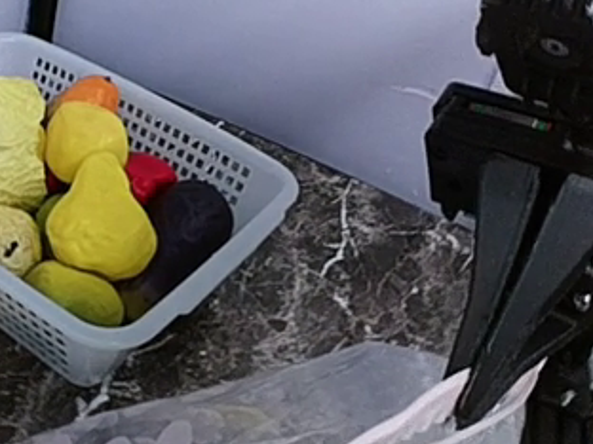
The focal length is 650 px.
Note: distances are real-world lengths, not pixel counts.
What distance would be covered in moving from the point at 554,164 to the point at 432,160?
0.046 meters

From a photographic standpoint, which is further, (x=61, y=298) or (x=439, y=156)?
(x=61, y=298)

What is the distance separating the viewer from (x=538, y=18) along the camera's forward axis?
13.7 centimetres

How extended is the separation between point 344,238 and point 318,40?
0.872 feet

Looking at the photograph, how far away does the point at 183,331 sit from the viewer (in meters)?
0.506

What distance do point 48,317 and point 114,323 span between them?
83 mm

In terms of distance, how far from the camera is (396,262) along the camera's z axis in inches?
26.66

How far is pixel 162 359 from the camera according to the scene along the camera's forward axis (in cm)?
47.5

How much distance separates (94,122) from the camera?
18.49 inches

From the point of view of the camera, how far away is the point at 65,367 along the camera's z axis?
40.5cm

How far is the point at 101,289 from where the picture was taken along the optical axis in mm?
414

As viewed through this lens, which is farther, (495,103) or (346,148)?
(346,148)

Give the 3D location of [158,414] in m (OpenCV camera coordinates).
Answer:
(-0.092, 0.132, 0.424)

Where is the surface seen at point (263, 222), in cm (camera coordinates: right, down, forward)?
(-2.4, 0.1, 47.5)

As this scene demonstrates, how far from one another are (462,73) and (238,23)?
0.289 meters

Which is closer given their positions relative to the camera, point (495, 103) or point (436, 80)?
point (495, 103)

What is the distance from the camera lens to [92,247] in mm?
407
